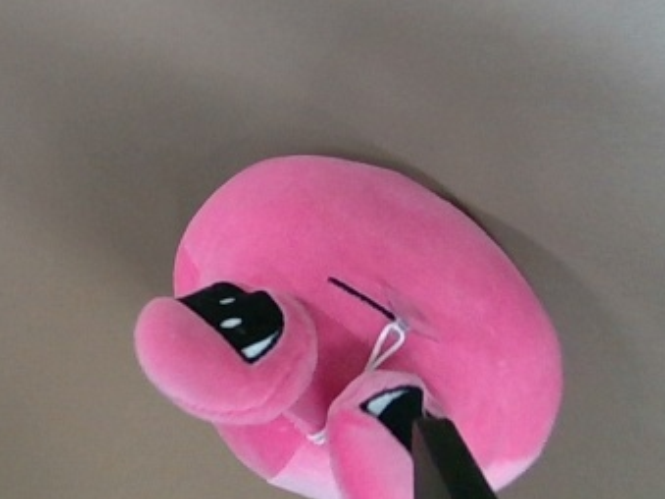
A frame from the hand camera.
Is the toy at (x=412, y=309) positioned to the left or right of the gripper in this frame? right
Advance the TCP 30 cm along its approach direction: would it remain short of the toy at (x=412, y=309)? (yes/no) no
